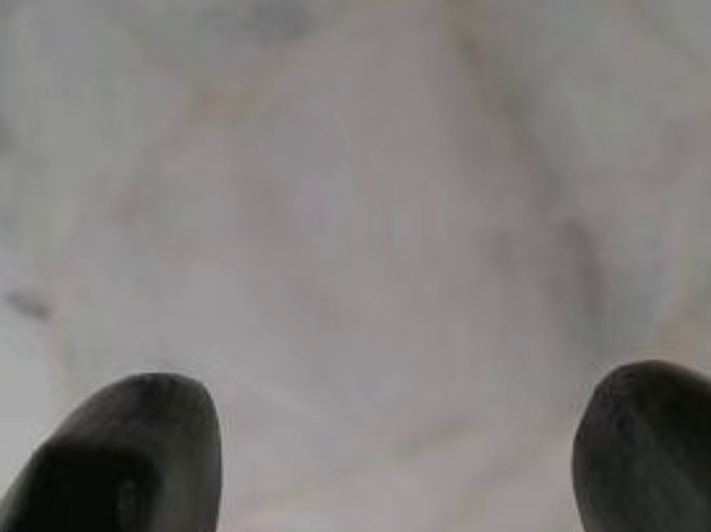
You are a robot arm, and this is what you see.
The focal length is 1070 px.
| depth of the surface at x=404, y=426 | 26.5 inches |
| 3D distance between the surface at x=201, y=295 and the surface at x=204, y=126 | 4.6 inches |
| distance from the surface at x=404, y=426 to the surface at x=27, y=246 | 11.5 inches |
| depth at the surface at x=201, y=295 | 27.7 inches |
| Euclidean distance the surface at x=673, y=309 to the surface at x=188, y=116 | 13.6 inches |
